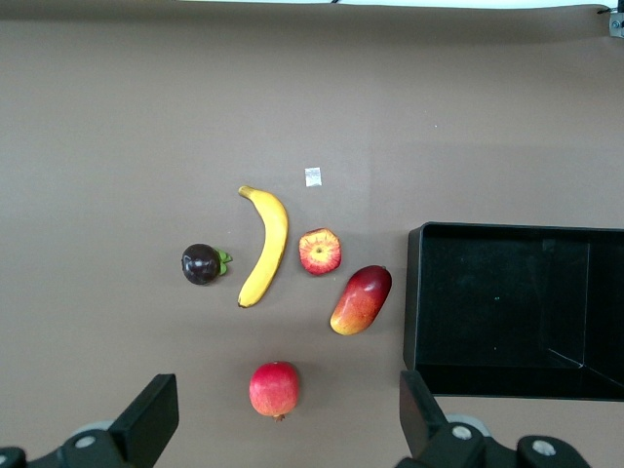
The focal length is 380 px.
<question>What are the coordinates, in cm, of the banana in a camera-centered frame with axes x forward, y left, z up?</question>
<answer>58.3, 7.0, 4.8</answer>
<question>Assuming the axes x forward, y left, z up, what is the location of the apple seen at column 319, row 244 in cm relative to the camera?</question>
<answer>55.4, -0.6, -0.9</answer>
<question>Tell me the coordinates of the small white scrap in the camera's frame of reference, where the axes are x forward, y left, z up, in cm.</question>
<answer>60.9, 0.3, 10.5</answer>
